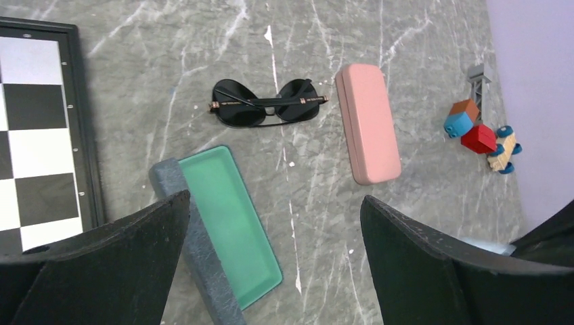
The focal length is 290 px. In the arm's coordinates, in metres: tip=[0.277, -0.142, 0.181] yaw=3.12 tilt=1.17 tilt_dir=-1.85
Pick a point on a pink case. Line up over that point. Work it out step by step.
Pink case: pixel (361, 87)
Where the gripper would land: (193, 210)
Offset right in the picture ≈ 0.197 m
Offset up in the picture ≈ 0.166 m
Picture right, in the arm's axes = (cos(yaw), sin(yaw)) = (cos(3.12), sin(3.12)) = (-1.000, 0.022)
Picture up, in the arm's axes = (-sin(yaw), cos(yaw)) = (-0.022, -1.000)
Move = offset right * picture right + offset up * picture up = 0.197 * (-1.000, 0.022) + 0.166 * (-0.022, -1.000) = (-0.201, -0.162) m
New position = tip + move = (0.277, -0.142) + (-0.201, -0.162) = (0.076, -0.304) m
Distance to move = sqrt((-0.201)^2 + (-0.162)^2) = 0.258 m
Already lined up (within 0.02 m)? 0.258 >= 0.02, so no
